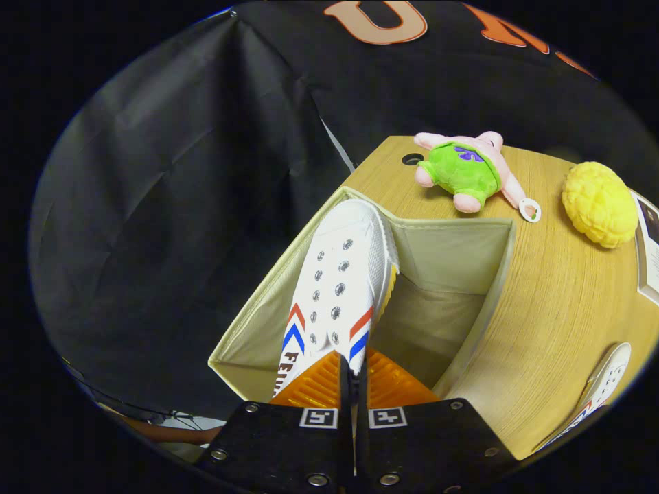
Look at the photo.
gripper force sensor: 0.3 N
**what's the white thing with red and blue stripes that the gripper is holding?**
it's a white sneaker with metal lace eyelets.

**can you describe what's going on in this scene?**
a gripper with orange fingers is holding a white shoe over an open beige fabric bin on a wooden table. a pink plush in green shorts, a lumpy yellow plush and another white shoe sit on the table nearby. a black sheet hangs behind it all, with parts of some big letters at the top.

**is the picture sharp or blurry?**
it's mostly sharp, with strong fisheye distortion and dark edges around the frame.

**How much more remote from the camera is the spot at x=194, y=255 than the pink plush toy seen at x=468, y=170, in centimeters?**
36.9 centimetres

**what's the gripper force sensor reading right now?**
0.3 N

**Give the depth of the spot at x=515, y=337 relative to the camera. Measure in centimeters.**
20.9 centimetres

